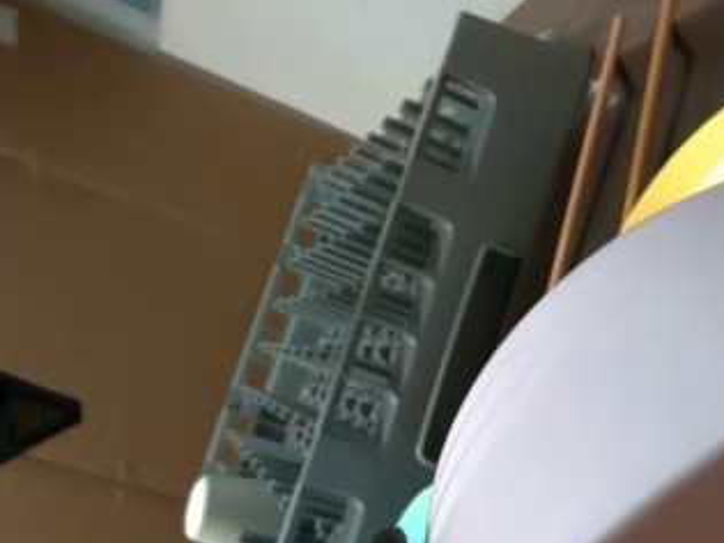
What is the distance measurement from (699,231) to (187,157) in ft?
3.576

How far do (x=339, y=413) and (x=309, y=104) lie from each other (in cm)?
76.4

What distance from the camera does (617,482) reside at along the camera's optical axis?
60 millimetres

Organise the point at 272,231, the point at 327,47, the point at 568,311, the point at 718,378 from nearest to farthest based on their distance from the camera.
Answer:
the point at 718,378
the point at 568,311
the point at 327,47
the point at 272,231

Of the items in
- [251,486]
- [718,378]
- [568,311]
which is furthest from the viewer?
[251,486]

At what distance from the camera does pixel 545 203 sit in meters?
0.501

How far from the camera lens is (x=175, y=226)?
110.6cm

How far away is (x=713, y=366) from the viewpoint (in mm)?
62

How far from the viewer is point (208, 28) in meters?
1.032

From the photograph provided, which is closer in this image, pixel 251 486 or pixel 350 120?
pixel 251 486

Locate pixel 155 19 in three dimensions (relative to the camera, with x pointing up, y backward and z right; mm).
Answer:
(342, -1061, -279)

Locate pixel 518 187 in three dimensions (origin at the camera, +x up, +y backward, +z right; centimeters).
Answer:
(5.6, -50.2, 10.6)

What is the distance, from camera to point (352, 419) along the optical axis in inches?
18.44

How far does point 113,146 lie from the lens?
109.2 centimetres

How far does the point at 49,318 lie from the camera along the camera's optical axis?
1.046m

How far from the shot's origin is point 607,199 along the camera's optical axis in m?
0.424

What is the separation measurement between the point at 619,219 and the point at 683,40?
0.344ft

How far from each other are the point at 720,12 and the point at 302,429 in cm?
61.4

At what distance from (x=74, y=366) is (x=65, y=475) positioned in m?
0.148

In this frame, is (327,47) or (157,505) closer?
(327,47)

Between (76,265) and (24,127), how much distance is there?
19.9cm

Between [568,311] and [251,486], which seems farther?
[251,486]

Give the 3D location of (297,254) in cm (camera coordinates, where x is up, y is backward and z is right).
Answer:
(2.0, -94.1, -7.8)
